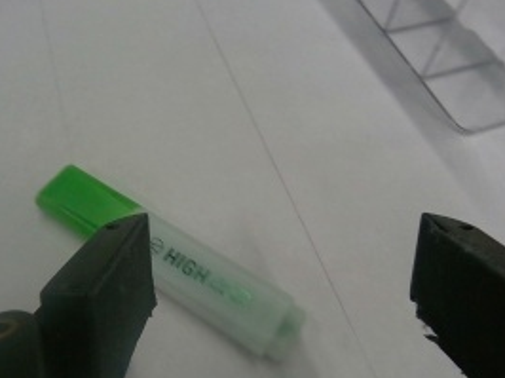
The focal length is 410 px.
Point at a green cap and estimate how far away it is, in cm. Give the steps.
Pixel: (82, 204)
Edge pixels: (72, 228), (99, 183)
Span in the image = √((99 − 72)² + (228 − 183)²) = 52 px
True span ≈ 2.2 cm
Depth = focal length × true span / span in the image = 410 × 2.2 / 52 = 17.3 cm
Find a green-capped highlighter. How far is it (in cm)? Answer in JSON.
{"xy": [251, 310], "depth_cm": 15.1}
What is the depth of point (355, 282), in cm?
17.5
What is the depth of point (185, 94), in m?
0.219
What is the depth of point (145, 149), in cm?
20.1
